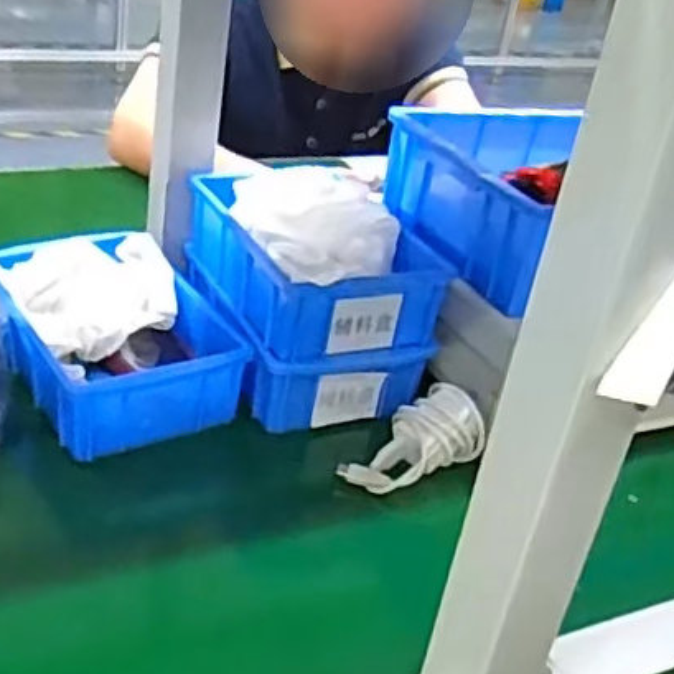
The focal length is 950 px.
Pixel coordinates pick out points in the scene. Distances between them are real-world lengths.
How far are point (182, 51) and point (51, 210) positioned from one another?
1.201 feet

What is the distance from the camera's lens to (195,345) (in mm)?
694

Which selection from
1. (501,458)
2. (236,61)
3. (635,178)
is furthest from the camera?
(236,61)

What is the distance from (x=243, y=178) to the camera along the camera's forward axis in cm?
76.0

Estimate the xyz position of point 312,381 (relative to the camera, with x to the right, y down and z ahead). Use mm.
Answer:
(-17, 31, 657)

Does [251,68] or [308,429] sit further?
[251,68]

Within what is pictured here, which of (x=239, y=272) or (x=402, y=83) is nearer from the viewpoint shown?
(x=239, y=272)

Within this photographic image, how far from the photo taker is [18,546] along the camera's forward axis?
2.198 feet

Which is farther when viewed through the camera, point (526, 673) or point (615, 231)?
point (526, 673)

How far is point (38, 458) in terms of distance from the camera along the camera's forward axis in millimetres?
662

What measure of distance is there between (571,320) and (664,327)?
3.4 centimetres

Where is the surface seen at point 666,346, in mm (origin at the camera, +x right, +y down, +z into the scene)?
(123, 4, 363)

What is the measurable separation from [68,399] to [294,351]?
0.499ft

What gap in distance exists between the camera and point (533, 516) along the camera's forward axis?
40.1 centimetres

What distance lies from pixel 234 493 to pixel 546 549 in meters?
0.33

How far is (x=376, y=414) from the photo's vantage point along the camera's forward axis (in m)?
0.70

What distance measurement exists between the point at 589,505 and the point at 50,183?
30.16 inches

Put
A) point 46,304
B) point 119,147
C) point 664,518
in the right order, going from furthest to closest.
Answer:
point 119,147, point 664,518, point 46,304

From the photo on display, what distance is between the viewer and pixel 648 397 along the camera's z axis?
1.196 feet

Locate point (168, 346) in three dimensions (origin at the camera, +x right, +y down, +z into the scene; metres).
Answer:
(-0.128, 0.007, 0.715)

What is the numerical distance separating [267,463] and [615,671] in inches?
10.84

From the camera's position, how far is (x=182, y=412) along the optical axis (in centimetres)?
64.0

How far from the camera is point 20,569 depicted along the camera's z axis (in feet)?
2.21
